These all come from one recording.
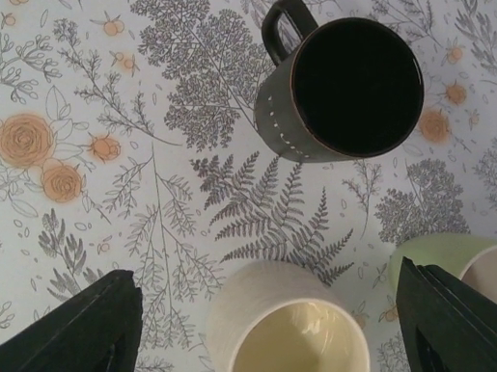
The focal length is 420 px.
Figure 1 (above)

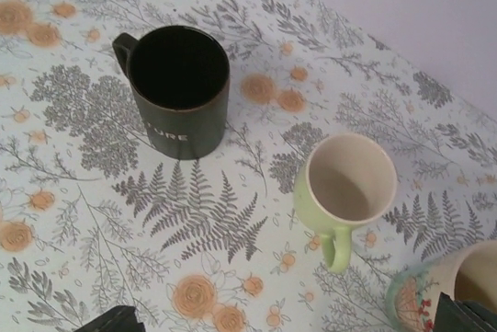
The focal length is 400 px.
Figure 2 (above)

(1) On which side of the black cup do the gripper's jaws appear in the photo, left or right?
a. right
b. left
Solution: a.
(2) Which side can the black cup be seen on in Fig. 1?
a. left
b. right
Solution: b.
